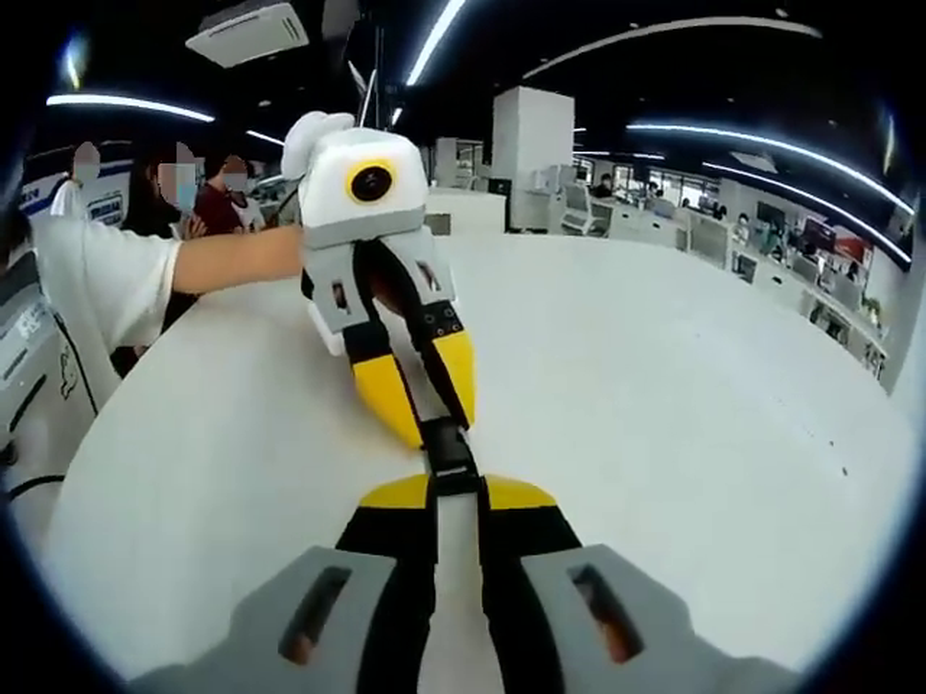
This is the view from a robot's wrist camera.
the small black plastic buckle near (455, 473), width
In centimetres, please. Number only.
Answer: 2.0
